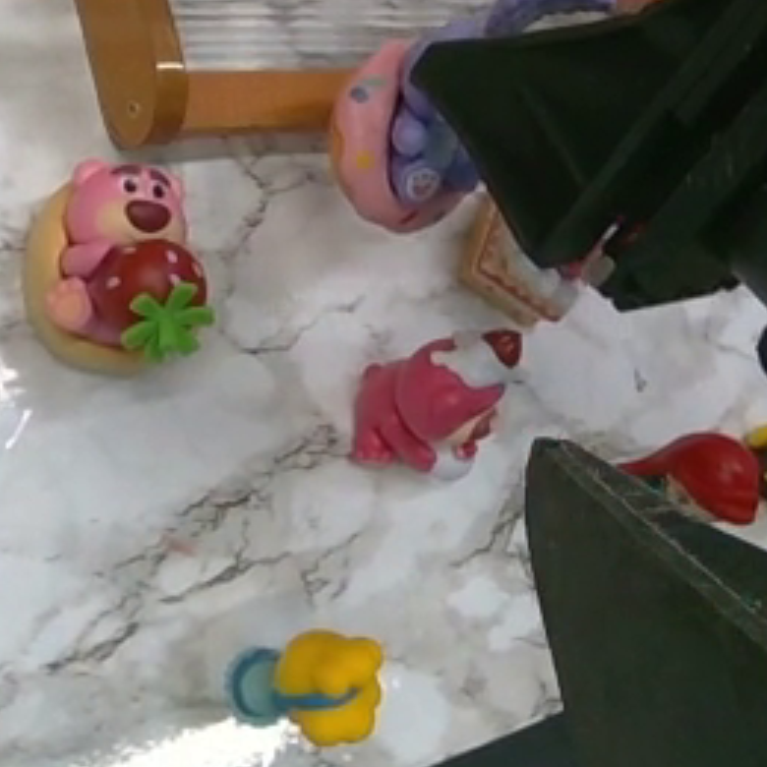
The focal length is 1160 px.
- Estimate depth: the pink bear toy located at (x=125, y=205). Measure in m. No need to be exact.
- 0.34 meters from the camera.
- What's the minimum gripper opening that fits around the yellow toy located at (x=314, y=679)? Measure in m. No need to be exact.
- I'd put it at 0.03 meters.
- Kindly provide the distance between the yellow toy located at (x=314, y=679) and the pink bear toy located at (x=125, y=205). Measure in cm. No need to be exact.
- ~14 centimeters
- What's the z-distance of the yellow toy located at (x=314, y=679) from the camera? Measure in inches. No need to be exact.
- Roughly 13 inches from the viewpoint.
